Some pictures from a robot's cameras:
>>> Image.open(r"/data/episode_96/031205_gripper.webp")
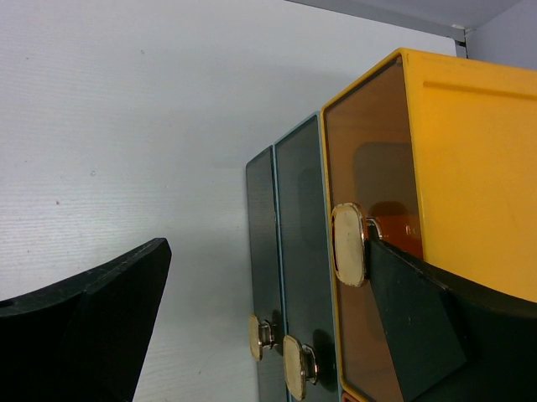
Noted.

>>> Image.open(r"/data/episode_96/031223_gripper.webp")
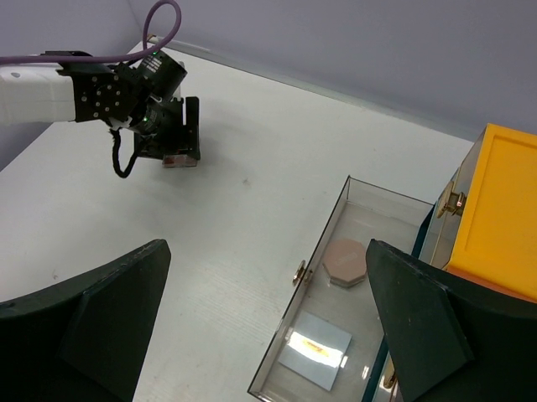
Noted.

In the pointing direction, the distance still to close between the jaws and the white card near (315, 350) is 5.7 cm.
